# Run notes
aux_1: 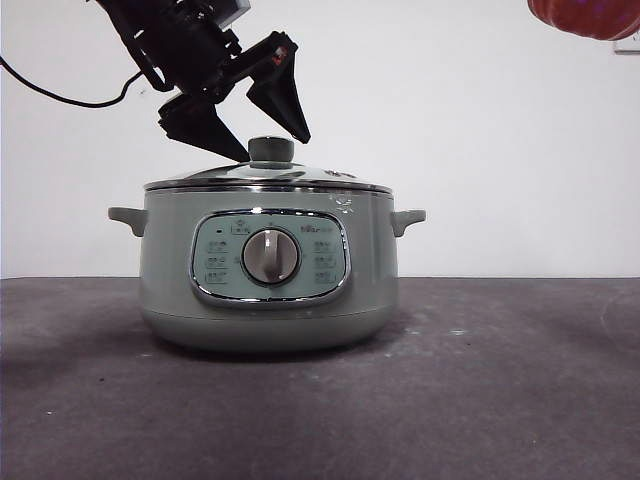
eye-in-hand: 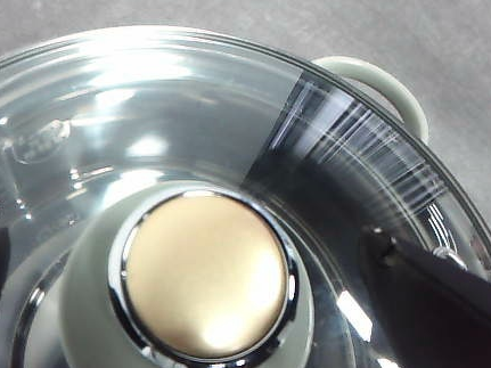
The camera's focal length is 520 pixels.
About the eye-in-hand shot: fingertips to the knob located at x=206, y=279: 0.5 inches
